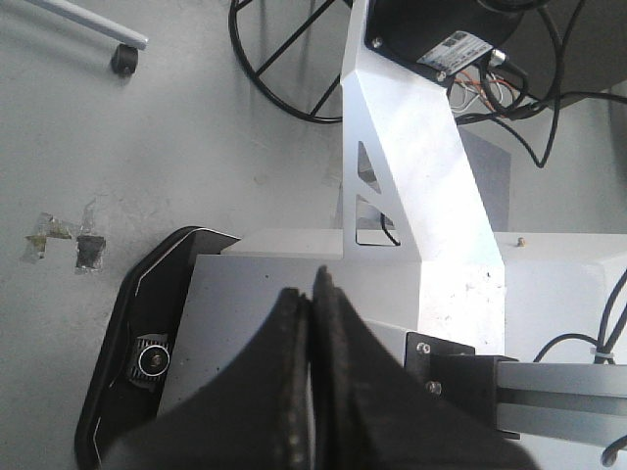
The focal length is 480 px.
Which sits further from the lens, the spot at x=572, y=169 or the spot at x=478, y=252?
spot at x=572, y=169
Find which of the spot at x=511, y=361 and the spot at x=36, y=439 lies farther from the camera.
spot at x=36, y=439
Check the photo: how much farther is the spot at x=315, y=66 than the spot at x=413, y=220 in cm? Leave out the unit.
94.6
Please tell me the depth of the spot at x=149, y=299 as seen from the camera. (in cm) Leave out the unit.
91.3
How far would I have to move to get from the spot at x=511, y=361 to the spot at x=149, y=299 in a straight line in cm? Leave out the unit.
75.1
